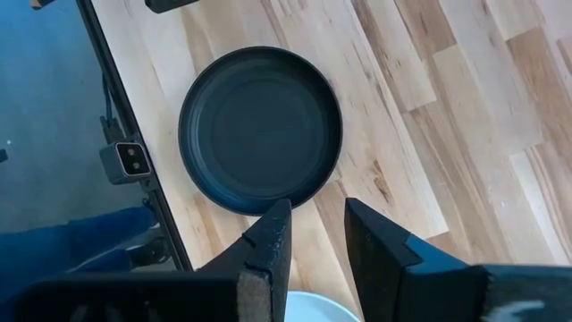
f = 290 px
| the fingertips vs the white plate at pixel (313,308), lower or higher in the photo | higher |
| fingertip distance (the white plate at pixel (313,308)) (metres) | 0.281 |
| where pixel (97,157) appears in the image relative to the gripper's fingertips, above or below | above |
